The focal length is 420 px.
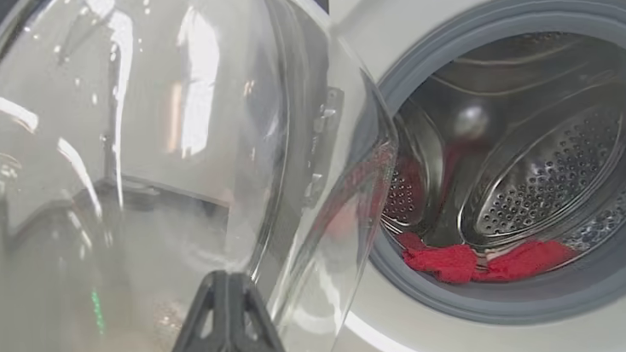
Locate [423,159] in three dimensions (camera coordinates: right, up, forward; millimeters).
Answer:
(181, 24, 755)

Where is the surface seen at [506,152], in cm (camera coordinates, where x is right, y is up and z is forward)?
(29.7, 3.3, 72.1)

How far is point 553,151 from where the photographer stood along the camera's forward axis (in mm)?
698

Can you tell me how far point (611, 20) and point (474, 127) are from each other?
35.4cm

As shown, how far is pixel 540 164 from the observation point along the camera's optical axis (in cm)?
71.1

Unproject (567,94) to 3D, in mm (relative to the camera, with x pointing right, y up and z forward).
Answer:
(350, 112, 659)

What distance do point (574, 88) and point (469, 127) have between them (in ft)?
0.471

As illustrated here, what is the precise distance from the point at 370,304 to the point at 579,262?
0.218m

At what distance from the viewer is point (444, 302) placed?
485mm

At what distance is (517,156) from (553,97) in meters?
0.098

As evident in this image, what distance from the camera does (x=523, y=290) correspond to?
486 millimetres

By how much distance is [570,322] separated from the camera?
1.531 feet

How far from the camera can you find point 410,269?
0.482 m

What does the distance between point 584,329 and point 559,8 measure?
315 mm

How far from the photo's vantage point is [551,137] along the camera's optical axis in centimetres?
69.3

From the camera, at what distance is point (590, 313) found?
0.459m

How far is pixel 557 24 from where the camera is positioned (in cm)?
38.9

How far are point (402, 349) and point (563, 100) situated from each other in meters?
0.426
